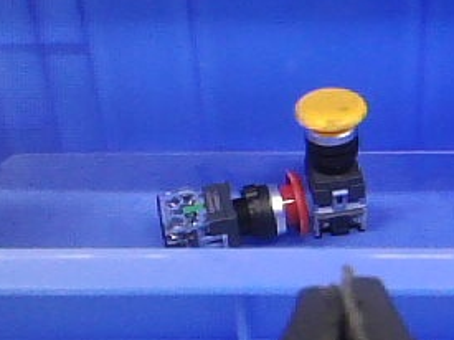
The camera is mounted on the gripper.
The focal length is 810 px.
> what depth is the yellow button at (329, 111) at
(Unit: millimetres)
Along the camera's viewing axis, the yellow button at (329, 111) is 419 mm out.
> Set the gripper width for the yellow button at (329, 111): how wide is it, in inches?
The span of the yellow button at (329, 111) from edge to edge is 1.5 in.
